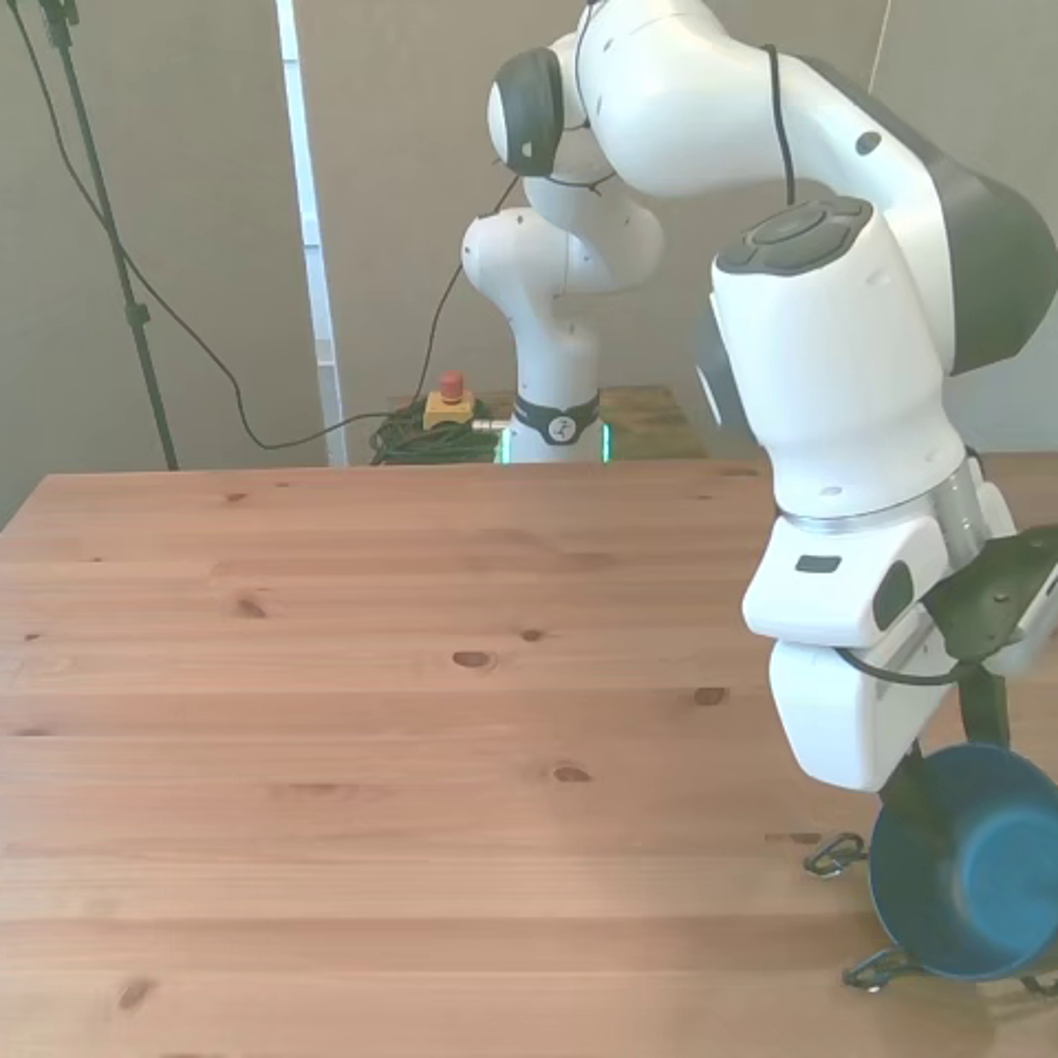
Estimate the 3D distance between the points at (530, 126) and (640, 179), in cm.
15.7
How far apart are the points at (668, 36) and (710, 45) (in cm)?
3.0
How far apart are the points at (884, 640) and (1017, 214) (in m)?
0.222
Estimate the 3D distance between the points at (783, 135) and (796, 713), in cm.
36.9
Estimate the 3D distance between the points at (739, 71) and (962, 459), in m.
0.303
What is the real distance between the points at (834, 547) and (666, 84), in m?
0.340
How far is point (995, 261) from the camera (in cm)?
42.4
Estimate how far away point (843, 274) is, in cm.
36.6
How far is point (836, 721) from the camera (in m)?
0.401
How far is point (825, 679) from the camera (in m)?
0.399
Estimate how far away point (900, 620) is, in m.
0.403
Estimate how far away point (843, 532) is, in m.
0.409
